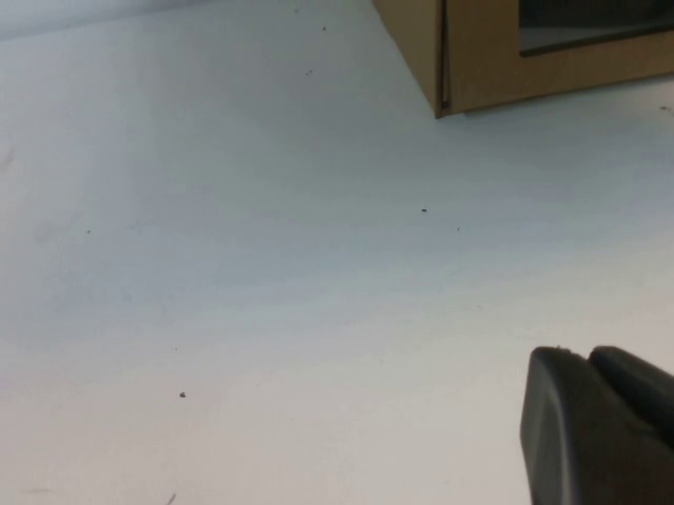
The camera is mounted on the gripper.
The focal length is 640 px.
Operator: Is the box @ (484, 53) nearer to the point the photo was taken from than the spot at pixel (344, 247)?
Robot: No
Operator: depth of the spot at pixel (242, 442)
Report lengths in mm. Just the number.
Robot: 261
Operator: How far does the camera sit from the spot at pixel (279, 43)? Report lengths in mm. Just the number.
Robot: 558
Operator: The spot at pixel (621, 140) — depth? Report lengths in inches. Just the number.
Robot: 15.3
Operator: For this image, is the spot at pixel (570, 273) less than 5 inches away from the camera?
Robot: No
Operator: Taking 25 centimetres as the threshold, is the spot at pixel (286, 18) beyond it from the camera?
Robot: Yes
